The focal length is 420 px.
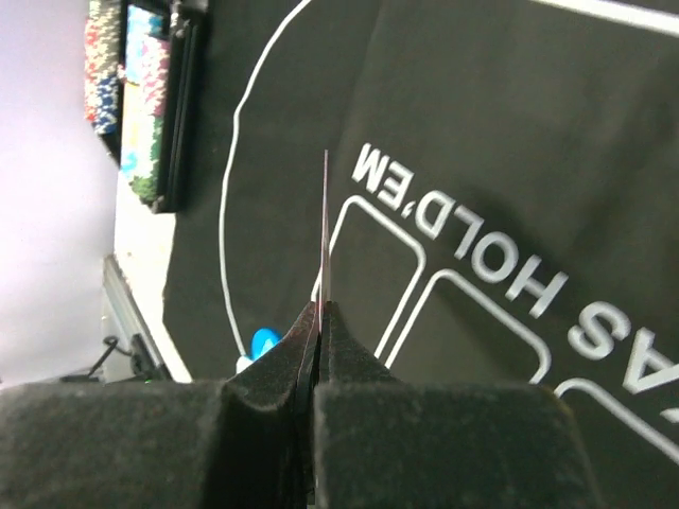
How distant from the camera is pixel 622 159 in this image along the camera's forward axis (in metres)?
0.153

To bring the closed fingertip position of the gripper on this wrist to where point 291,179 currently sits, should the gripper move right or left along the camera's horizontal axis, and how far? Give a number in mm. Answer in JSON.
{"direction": "left", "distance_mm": 33}

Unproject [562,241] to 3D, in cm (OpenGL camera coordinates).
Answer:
(9.2, 0.7, -17.2)

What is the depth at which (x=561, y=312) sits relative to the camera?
0.577ft

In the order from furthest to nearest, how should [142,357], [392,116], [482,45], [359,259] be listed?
[142,357]
[359,259]
[392,116]
[482,45]

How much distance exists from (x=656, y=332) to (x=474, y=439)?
16.1 centimetres

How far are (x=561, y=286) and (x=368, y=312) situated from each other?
0.119 meters

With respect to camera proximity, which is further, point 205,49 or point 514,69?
point 205,49

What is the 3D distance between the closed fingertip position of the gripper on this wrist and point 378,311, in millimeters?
112

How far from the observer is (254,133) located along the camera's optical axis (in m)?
0.340

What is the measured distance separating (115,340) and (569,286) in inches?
31.73

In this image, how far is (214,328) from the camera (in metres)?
0.441

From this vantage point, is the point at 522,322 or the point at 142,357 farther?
the point at 142,357

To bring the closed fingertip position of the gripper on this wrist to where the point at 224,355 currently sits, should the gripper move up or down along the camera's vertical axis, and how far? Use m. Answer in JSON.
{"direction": "down", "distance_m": 0.082}

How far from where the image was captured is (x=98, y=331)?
850mm

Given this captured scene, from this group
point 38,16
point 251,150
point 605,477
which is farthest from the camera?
point 38,16

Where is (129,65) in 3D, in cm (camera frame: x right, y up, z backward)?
(-21.1, 19.0, -40.7)

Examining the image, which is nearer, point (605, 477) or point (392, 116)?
point (605, 477)

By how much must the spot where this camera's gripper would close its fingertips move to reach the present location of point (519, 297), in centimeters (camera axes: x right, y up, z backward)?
(8.6, 0.1, -4.0)

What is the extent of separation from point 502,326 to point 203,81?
13.89 inches

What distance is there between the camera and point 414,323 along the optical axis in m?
0.237

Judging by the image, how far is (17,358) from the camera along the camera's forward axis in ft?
2.549

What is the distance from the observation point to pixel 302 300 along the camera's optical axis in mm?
316

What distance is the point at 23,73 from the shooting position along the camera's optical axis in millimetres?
543

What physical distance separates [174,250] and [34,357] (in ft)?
1.746

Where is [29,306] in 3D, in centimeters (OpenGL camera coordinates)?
(-55.9, -8.8, -73.2)

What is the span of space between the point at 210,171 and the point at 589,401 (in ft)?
1.186
